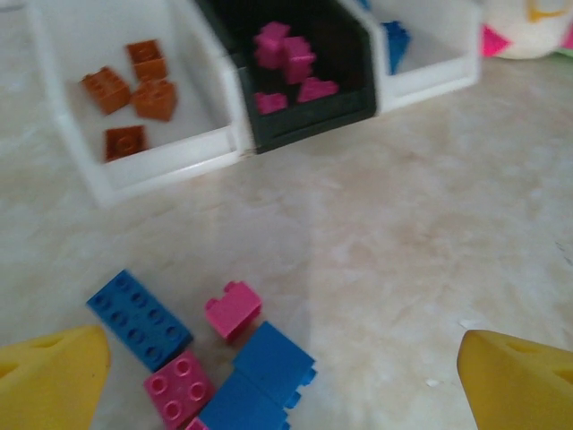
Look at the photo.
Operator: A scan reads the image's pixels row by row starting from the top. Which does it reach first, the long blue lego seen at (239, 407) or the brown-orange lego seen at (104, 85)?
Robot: the brown-orange lego
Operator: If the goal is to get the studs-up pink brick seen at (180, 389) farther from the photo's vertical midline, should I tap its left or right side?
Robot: right
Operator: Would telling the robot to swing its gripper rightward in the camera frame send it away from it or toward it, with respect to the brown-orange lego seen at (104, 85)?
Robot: away from it
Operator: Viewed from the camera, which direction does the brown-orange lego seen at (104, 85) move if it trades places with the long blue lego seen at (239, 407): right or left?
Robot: right
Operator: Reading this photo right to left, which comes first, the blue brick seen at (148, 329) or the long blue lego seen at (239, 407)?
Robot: the long blue lego
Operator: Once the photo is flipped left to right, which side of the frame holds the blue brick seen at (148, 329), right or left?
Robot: right
